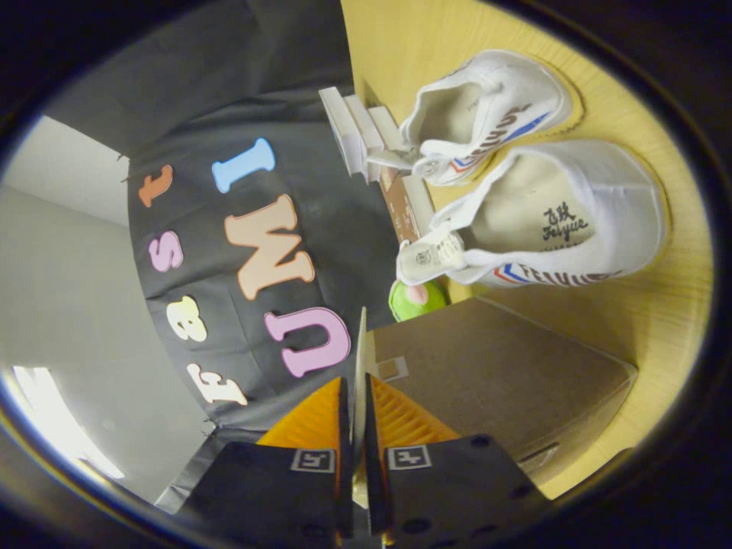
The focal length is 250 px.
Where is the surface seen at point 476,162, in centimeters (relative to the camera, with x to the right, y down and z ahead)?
(9.5, -11.0, 17.9)

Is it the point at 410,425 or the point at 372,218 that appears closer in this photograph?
the point at 410,425

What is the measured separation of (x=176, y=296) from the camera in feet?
3.156

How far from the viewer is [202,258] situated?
925mm

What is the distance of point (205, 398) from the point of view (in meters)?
1.060

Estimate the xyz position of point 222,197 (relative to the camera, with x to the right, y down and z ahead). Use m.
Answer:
(-0.596, -0.377, 0.879)

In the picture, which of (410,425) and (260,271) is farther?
(260,271)

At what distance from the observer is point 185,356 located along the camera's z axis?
1.014 m

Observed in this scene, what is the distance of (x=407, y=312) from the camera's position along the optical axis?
0.497 metres

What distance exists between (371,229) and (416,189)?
1.542ft

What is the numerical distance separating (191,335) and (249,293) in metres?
0.474

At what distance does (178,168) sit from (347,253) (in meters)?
0.988

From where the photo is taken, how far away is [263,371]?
97.7 centimetres

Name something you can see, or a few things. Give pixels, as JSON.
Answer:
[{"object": "table", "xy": [668, 305]}, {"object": "storage box", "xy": [501, 380]}, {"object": "small pale label", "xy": [391, 367]}]

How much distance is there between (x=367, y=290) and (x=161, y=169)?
50.62 inches

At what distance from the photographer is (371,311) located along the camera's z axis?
0.917 metres

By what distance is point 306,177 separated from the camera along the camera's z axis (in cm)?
85.2

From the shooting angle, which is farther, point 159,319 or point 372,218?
point 159,319
